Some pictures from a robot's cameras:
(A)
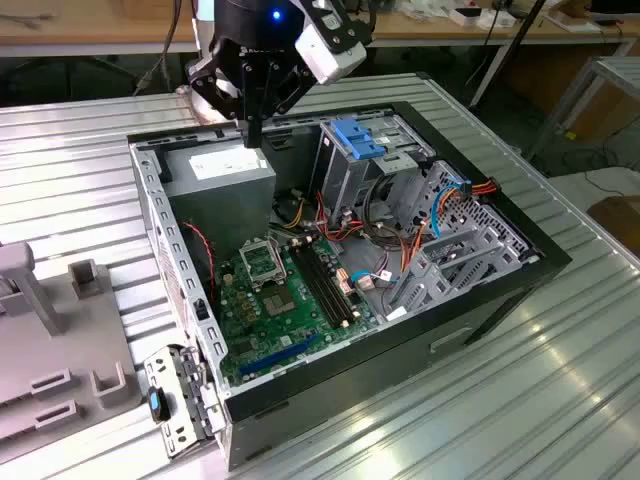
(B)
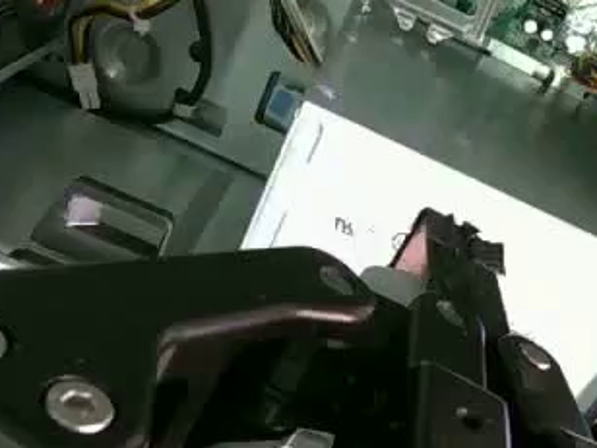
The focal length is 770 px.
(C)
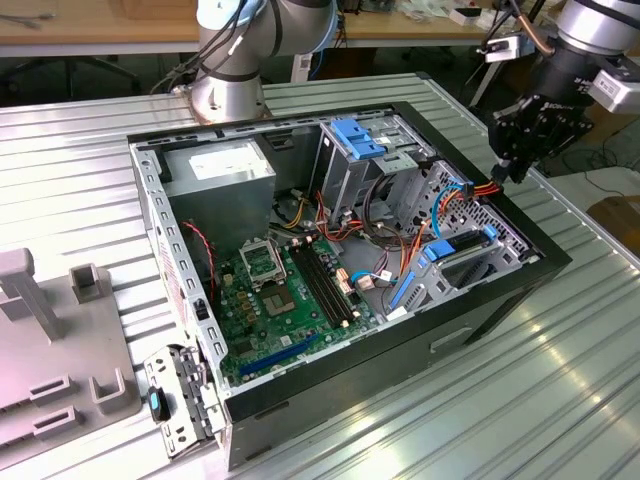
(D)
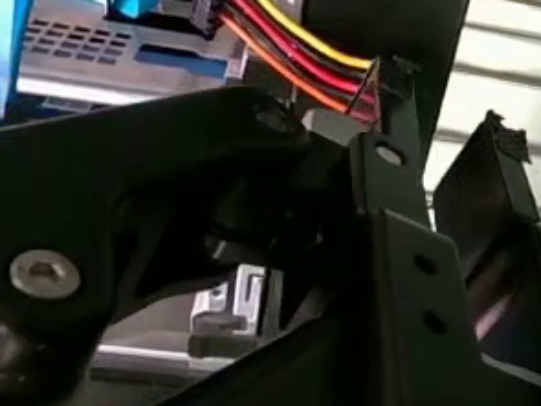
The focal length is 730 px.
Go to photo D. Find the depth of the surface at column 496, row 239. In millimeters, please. 122 millimetres
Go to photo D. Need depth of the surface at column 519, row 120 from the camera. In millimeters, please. 365 millimetres
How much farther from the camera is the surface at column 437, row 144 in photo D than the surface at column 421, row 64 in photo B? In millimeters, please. 103 millimetres
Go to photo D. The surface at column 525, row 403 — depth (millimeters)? 86 millimetres
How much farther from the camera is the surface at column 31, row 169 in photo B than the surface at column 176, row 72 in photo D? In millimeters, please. 75 millimetres
